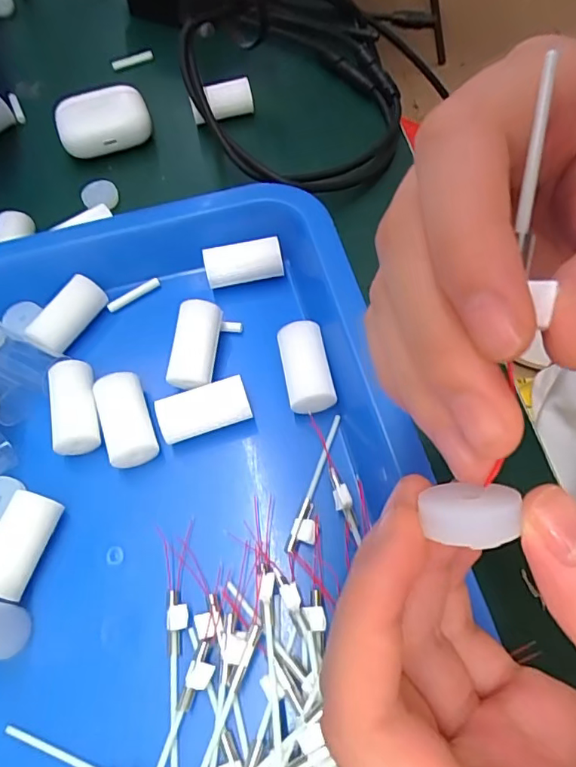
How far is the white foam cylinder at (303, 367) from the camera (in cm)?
24.5
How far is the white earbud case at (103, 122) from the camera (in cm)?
33.6
